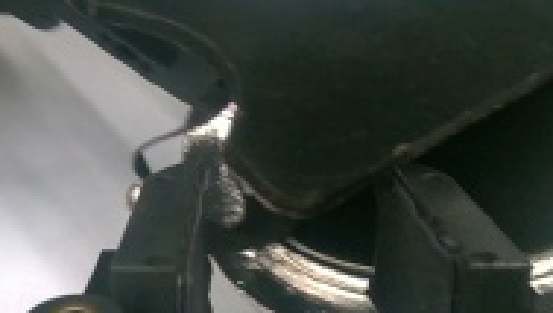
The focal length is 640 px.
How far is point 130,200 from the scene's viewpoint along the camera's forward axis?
15.9 centimetres

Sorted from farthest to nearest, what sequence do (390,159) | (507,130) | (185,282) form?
(507,130) → (390,159) → (185,282)

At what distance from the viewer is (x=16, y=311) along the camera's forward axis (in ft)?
0.479

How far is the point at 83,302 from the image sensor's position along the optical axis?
2.65 inches

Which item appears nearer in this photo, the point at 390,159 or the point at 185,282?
the point at 185,282

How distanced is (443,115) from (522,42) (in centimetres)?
3.7

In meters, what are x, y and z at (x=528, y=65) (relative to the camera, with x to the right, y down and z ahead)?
(0.051, -0.018, 0.133)

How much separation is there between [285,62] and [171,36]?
0.020 m

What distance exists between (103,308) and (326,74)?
0.061m

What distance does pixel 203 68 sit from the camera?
0.141 m

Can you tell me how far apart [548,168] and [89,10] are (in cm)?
10.4

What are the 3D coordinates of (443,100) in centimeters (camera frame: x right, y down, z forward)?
(3.0, -1.0, 11.7)

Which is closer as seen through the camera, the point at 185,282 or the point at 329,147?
the point at 185,282

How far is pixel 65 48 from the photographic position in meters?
0.199

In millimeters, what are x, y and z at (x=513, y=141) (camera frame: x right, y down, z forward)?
(55, -3, 151)

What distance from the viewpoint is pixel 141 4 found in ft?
0.362

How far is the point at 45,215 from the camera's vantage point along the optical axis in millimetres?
162

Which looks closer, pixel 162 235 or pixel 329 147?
pixel 162 235

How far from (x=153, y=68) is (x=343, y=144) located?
0.058 metres

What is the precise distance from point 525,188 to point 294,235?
0.172 ft

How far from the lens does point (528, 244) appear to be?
0.137 m

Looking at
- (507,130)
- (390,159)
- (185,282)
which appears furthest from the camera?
(507,130)

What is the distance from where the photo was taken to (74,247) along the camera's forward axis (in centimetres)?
15.5
